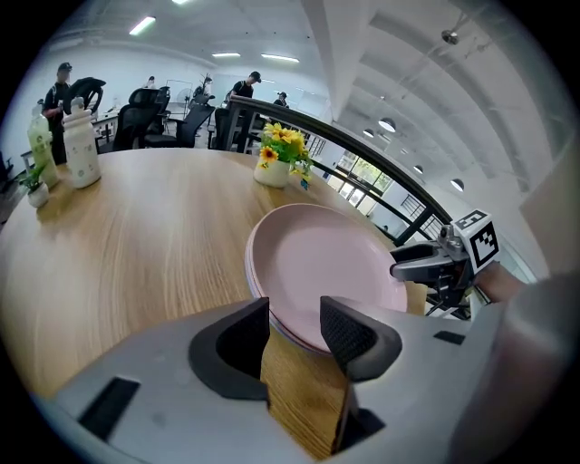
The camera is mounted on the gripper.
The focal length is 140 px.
### How far is the top plate at [325, 267] from me, looking through this camera in centimetres?
17.9 cm

### The surface at [384, 281] is it farther from camera than the surface at [247, 319]? (Y/N)
Y

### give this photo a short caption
pink plate on a wooden table

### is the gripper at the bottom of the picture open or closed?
open

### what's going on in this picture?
two grippers are at a pink plate on a round wooden table with yellow flowers and bottles on it, in an office with people in the background.

